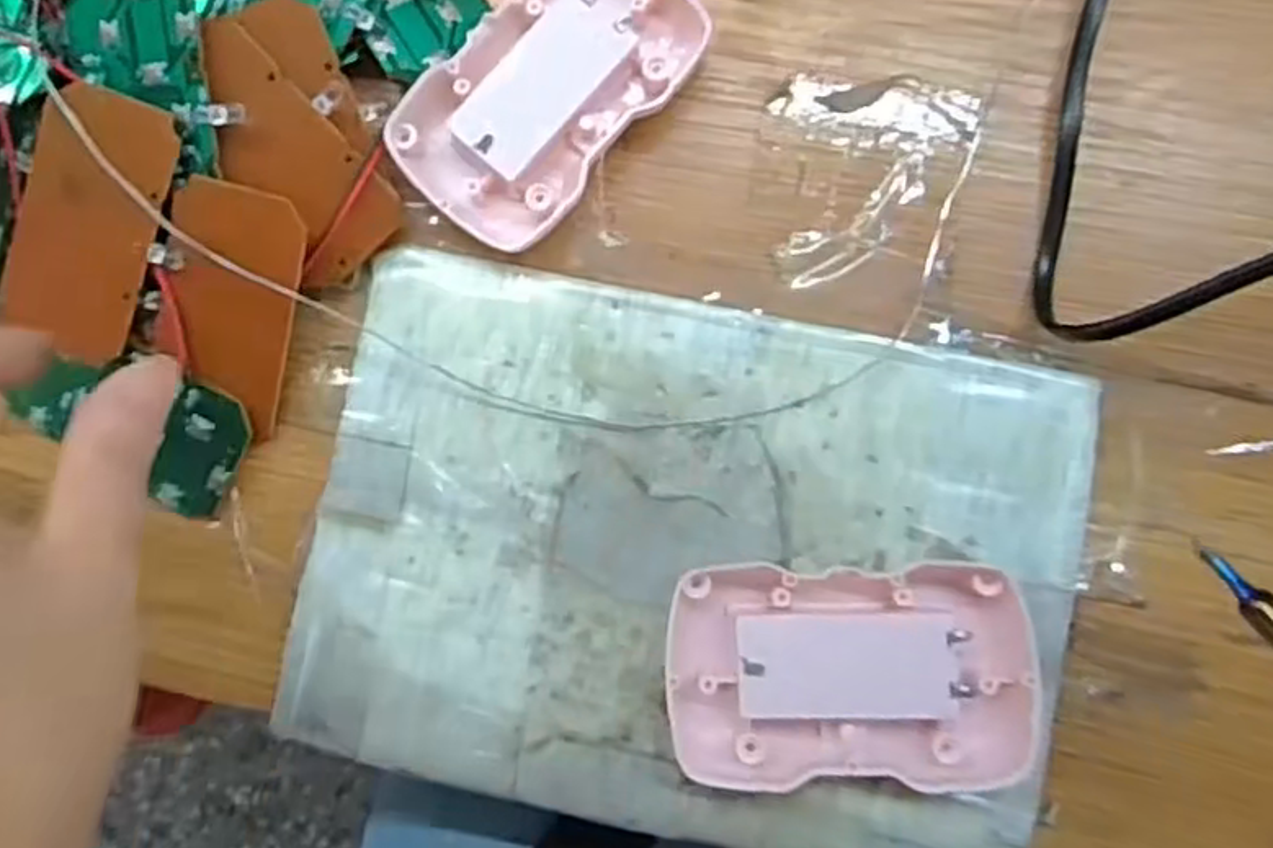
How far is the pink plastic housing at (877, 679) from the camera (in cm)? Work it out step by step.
Edge pixels: (665, 682), (1042, 682)
Actual size ~ 9.7 cm
Apparent size = 1042 - 665 = 377 px
Focal length ~ 1020 px
Distance = focal length * actual size / apparent size = 1020 * 9.7 / 377 = 26.2 cm
